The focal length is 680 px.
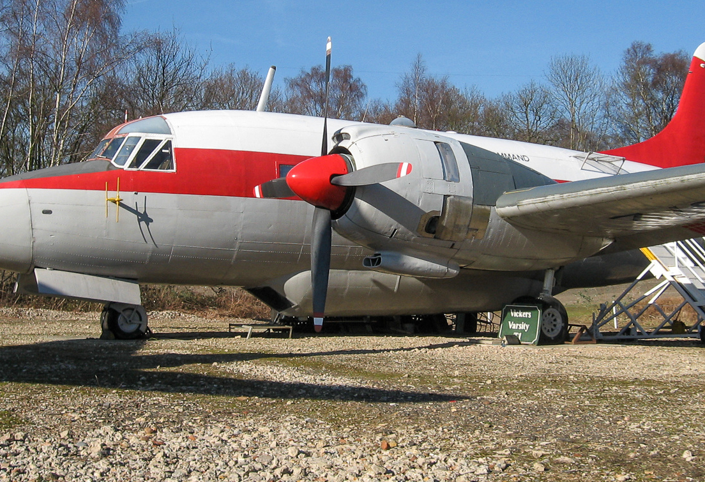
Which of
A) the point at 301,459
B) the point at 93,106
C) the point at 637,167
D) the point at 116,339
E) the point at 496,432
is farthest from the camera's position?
the point at 93,106

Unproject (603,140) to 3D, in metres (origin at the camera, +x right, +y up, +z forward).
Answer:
(16.80, 6.72, 44.46)

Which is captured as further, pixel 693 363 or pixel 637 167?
pixel 637 167

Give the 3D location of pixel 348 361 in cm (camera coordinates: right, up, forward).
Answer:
(-4, -168, 954)

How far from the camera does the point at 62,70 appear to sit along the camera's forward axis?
23394 mm

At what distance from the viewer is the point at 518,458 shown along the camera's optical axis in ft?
14.4

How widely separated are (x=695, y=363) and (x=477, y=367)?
139 inches

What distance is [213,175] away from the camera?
1171cm

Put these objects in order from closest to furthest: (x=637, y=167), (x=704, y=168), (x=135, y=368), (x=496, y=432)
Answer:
(x=496, y=432)
(x=135, y=368)
(x=704, y=168)
(x=637, y=167)

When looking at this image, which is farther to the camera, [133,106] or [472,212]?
[133,106]

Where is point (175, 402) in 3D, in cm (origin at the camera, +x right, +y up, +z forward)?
(-150, -137, 588)

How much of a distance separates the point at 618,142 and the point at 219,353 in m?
40.4

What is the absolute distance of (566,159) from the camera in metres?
14.7

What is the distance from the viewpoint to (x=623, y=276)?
50.9 feet

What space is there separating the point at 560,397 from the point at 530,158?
8.46 meters

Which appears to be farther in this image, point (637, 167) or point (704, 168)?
point (637, 167)

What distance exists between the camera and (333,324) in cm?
1532

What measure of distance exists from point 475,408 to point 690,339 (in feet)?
40.4

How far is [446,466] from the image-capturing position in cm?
413

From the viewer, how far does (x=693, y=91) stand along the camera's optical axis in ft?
55.4

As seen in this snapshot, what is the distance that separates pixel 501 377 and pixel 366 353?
9.93 feet

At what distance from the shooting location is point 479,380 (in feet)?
25.6

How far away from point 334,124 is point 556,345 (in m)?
5.94
